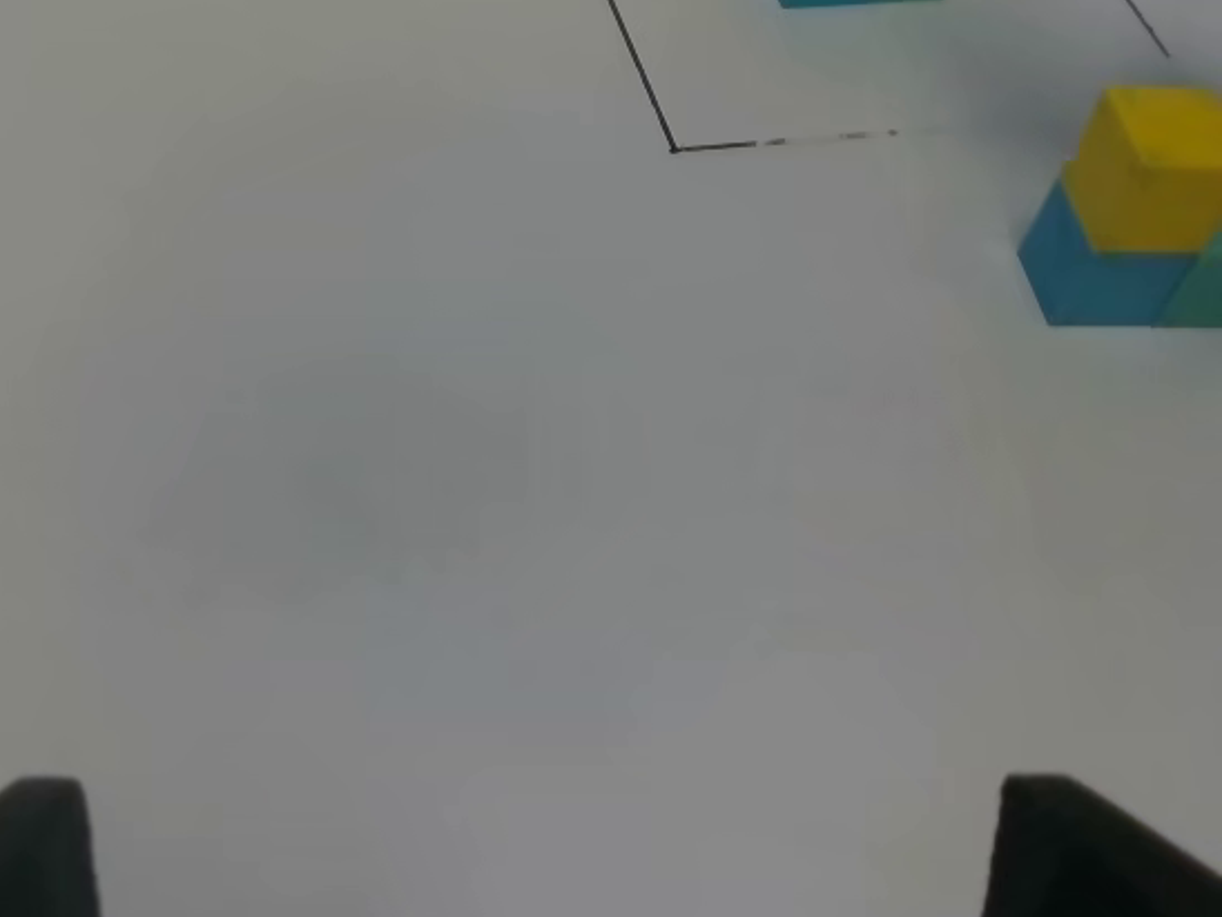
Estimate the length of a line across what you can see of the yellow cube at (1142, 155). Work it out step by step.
Actual size ≈ 5.5 cm
Endpoints: (1142, 88), (1142, 251)
Size in pixels = 251 - 88 = 163 px
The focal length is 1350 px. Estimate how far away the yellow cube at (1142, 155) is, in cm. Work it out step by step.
Depth = focal length * actual size / size in pixels = 1350 * 5.5 / 163 = 45.6 cm
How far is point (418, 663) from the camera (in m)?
0.39
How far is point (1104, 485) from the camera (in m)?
0.46
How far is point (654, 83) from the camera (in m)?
0.57
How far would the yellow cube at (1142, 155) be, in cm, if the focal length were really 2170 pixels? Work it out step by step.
Depth = focal length * actual size / size in pixels = 2170 * 5.5 / 163 = 73.2 cm
